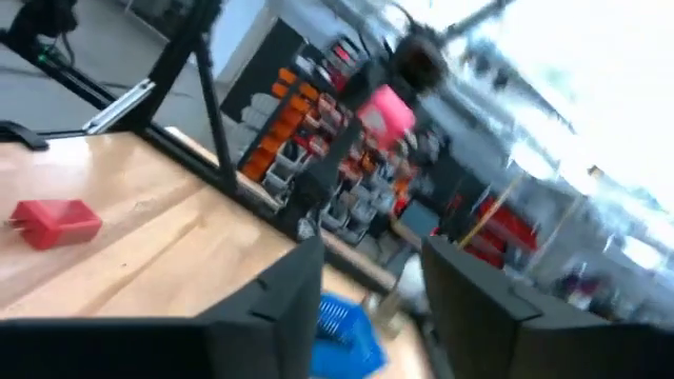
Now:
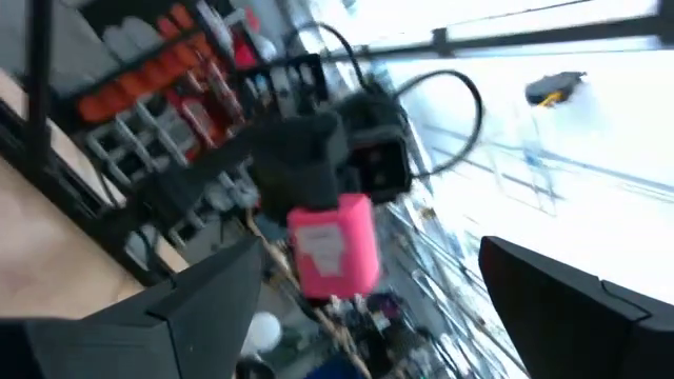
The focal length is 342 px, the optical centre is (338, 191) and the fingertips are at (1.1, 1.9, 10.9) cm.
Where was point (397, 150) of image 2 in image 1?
[424, 56]
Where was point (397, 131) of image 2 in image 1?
[422, 40]
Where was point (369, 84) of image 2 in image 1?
[412, 26]
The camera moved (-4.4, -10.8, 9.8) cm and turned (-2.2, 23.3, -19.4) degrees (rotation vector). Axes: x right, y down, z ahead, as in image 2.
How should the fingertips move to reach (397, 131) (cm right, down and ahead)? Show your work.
Match in image 1: (422, 40)
Lens distortion: small
Corrected for the turn = (422, 40) rotated by (2.2, -23.3, 19.4) degrees = (330, 44)
Disparity in y = 44 - 131 = -87 px
Pixels from centre = 44 - 191 = -147 px
Depth = (focal length * move down - pixels from centre * move ahead) / disparity = (342 * (-10.8) - (-147) * 9.8) / (-87) = (-3693.6 - (-1440.6)) / (-87) = -2253 / (-87) = 25.9 cm
Right of the camera = (x - centre x) * depth / focal length = (397 - 338) * 25.9 / 342 = 4.5 cm
Down from the camera = (y - centre y) * depth / focal length = (131 - 191) * 25.9 / 342 = -4.5 cm
Offset = (right, down, depth) - fingertips = (4.5, -4.5, 25.9) - (1.1, 1.9, 10.9) = (3.4, -6.4, 15.0) cm
Between the fingers? no
